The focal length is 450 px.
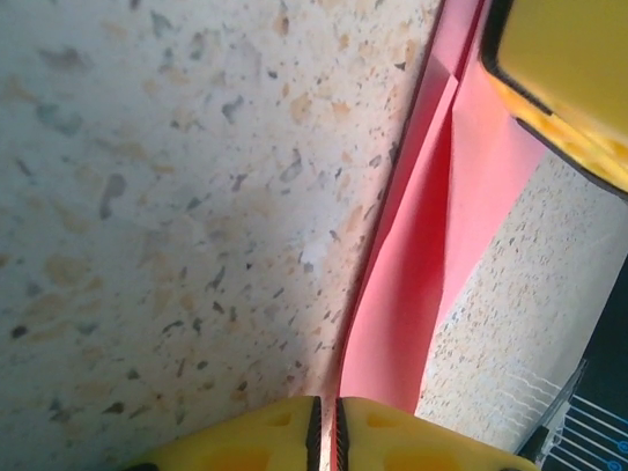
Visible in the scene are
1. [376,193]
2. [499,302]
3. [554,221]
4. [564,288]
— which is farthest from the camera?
[564,288]

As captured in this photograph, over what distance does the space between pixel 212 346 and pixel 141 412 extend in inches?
0.52

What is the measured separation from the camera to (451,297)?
136mm

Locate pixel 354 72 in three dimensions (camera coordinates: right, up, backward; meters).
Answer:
(0.006, 0.026, -0.071)

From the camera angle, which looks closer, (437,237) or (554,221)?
(437,237)

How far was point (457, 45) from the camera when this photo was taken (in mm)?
88

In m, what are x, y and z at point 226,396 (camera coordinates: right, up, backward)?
(-0.015, -0.027, -0.075)

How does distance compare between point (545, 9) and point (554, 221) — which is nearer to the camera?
point (545, 9)

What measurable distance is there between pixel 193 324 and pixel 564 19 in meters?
0.078

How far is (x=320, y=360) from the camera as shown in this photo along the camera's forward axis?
0.094 m

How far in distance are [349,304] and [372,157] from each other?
0.103 feet

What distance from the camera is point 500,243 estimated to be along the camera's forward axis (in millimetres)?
155

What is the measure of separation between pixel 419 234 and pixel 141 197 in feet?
0.208

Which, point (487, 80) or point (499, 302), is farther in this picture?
point (499, 302)

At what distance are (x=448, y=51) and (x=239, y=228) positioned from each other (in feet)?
0.180

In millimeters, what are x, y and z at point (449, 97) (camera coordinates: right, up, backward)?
(27, 27, -90)

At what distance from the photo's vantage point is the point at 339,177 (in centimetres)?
7.8

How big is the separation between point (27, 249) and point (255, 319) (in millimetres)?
37

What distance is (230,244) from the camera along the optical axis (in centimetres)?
6.5

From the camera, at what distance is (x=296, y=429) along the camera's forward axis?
0.072 meters

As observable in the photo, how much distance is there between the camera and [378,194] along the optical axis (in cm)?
8.8

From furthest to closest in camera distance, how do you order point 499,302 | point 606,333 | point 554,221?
point 606,333, point 554,221, point 499,302

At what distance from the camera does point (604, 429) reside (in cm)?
62.8
